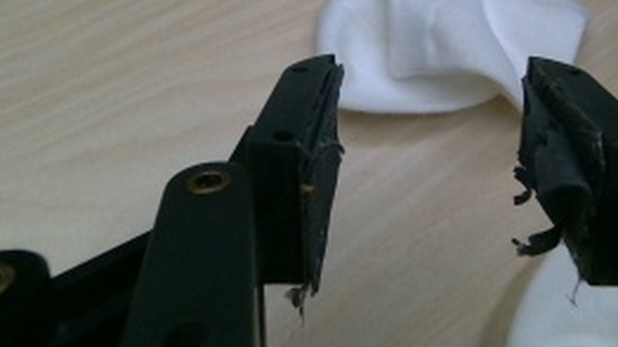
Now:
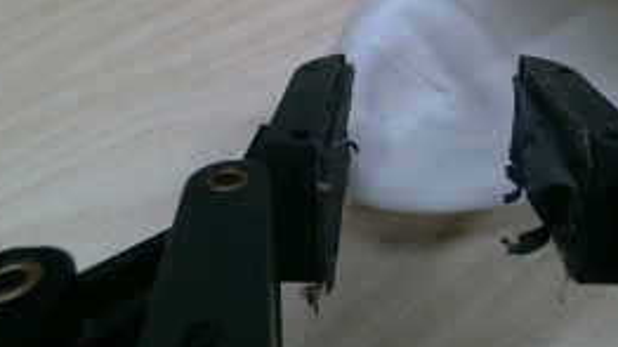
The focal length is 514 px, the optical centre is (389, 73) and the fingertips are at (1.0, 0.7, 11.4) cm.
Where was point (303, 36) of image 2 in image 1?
[285, 21]
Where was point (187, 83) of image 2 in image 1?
[199, 56]
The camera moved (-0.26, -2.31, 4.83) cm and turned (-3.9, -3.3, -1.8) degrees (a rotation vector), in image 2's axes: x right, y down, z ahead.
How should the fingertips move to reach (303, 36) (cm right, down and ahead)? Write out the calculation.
In image 1: (285, 21)
Lens distortion: small
Corrected for the turn = (285, 21) rotated by (3.9, 3.3, 1.8) degrees = (317, -17)
Shift in y = -17 - 36 = -53 px
Pixels from centre = -17 - 73 = -90 px
Depth = (focal length × move down - pixels from centre × move ahead) / shift = (514 × (-2.31) - (-90) × 4.83) / (-53) = (-1187.34 - (-434.7)) / (-53) = -752.64 / (-53) = 14.2 cm
Right of the camera = (x - centre x) × depth / focal length = (303 - 389) × 14.2 / 514 = -2.4 cm
Down from the camera = (y - centre y) × depth / focal length = (36 - 73) × 14.2 / 514 = -1.0 cm
From the fingertips = (right, down, depth) - fingertips = (-2.4, -1.0, 14.2) - (1.0, 0.7, 11.4) = (-3.4, -1.7, 2.8) cm
Between the fingers? no
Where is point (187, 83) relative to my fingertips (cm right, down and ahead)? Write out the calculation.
In image 1: (199, 56)
Lens distortion: small
Corrected for the turn = (199, 56) rotated by (3.9, 3.3, 1.8) degrees = (232, 16)
Shift in y = 16 - 83 = -67 px
Pixels from centre = 16 - 73 = -57 px
Depth = (focal length × move down - pixels from centre × move ahead) / shift = (514 × (-2.31) - (-57) × 4.83) / (-67) = (-1187.34 - (-275.31)) / (-67) = -912.03 / (-67) = 13.6 cm
Right of the camera = (x - centre x) × depth / focal length = (187 - 389) × 13.6 / 514 = -5.3 cm
Down from the camera = (y - centre y) × depth / focal length = (83 - 73) × 13.6 / 514 = 0.3 cm
From the fingertips = (right, down, depth) - fingertips = (-5.3, 0.3, 13.6) - (1.0, 0.7, 11.4) = (-6.3, -0.4, 2.2) cm
Between the fingers? no
